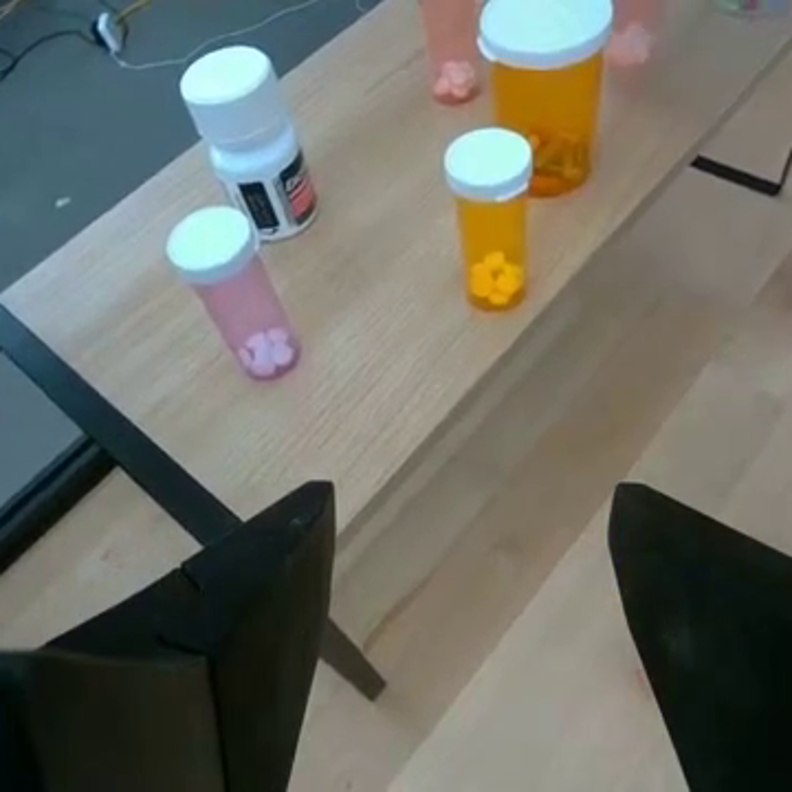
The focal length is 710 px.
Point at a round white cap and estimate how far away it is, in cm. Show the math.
Position in the image: (210, 249)
Edges: (172, 264), (251, 225)
Span in pixels = √((251 - 172)² + (264 - 225)²) = 88 px
Real span ≈ 2.7 cm
Depth = focal length · real span / span in pixels = 710 · 2.7 / 88 = 21.8 cm
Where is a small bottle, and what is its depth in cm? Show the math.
Position in the image: (229, 86)
Edges: (214, 51), (293, 233)
Span in pixels = √((293 - 214)² + (233 - 51)²) = 198 px
Real span ≈ 7.2 cm
Depth = focal length · real span / span in pixels = 710 · 7.2 / 198 = 25.8 cm
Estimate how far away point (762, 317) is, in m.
0.417
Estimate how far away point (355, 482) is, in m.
0.234
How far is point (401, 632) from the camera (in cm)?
35.0
